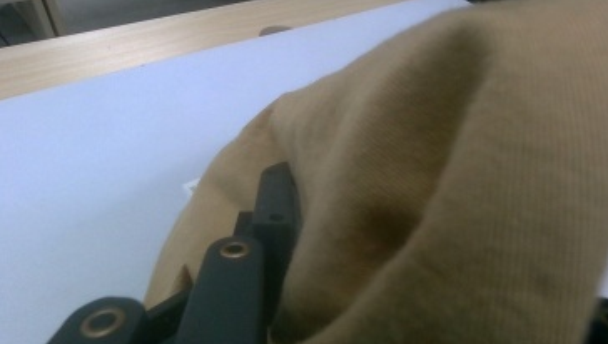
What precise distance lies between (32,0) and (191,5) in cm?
61.1

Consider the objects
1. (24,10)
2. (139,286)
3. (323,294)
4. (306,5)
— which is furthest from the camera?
(24,10)

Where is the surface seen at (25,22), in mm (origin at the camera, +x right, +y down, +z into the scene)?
(-945, -509, 1168)

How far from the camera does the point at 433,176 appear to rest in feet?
0.21

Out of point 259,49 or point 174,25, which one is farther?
point 174,25

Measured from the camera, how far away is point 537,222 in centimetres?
5.1

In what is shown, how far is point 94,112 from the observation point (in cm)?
22.3

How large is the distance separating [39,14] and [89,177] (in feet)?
4.07

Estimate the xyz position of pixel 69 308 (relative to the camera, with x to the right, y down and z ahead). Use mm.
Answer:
(-99, 57, 147)

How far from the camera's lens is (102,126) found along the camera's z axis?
21.7 cm

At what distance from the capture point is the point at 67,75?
0.27 metres

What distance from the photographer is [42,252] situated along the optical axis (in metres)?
0.16

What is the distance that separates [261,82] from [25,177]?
162 mm

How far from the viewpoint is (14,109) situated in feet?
0.70

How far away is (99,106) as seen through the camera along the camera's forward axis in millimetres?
228

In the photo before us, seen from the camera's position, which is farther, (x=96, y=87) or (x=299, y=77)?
(x=299, y=77)

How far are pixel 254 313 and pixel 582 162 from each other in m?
0.05

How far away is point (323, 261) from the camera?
76 mm

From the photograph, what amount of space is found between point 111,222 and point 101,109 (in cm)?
9.0

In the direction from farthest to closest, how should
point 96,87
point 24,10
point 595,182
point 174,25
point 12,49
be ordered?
point 24,10, point 174,25, point 12,49, point 96,87, point 595,182

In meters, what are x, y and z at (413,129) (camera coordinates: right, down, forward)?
(0.019, -0.007, 0.064)

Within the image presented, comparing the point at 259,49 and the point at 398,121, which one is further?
the point at 259,49
